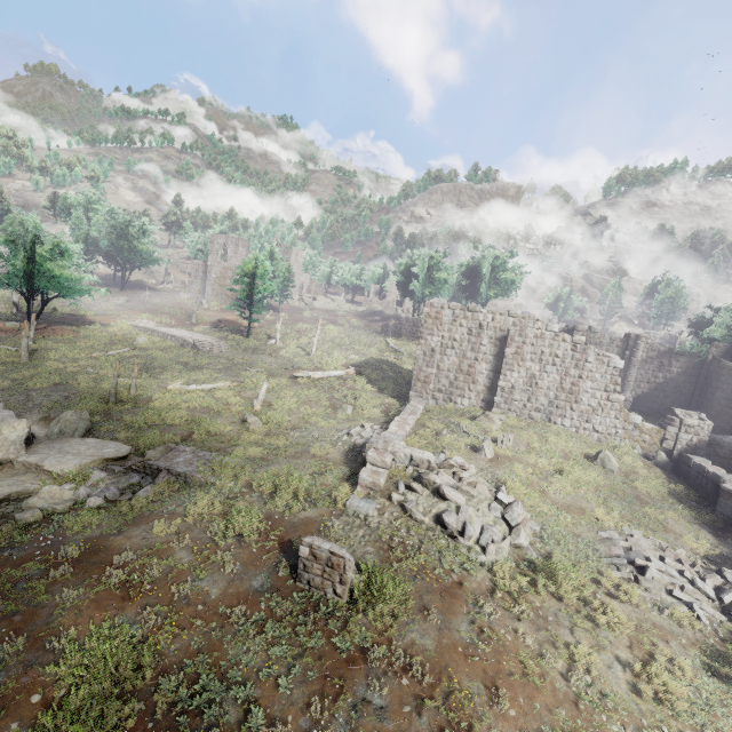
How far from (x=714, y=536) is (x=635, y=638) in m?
8.38

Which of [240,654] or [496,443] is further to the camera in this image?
[496,443]

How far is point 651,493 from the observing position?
15930mm

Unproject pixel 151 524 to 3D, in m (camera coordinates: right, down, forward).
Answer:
(-5.96, 4.41, 10.18)

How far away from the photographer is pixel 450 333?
73.2ft

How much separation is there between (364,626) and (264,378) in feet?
60.2

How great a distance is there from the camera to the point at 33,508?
417 inches

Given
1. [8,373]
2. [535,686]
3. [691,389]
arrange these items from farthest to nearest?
[691,389]
[8,373]
[535,686]

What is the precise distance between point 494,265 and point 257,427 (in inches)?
1690

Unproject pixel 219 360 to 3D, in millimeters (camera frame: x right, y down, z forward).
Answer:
(-13013, -456, 32406)

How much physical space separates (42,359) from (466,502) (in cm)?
3241

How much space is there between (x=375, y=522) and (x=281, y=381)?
1573 centimetres

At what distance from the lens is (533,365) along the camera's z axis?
21203 mm

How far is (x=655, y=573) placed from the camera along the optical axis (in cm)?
1093

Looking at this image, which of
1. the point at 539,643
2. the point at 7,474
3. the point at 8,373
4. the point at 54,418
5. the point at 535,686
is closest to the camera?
the point at 535,686

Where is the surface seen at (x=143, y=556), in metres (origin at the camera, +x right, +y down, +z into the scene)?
(-5.41, 4.63, 8.91)

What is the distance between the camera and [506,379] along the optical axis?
21.3 m

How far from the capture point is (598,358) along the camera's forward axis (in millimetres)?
20250

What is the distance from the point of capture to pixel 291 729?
250 inches

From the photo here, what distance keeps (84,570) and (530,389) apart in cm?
2093

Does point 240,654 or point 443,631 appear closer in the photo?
point 240,654

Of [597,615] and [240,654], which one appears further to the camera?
[597,615]

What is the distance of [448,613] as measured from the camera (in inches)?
344
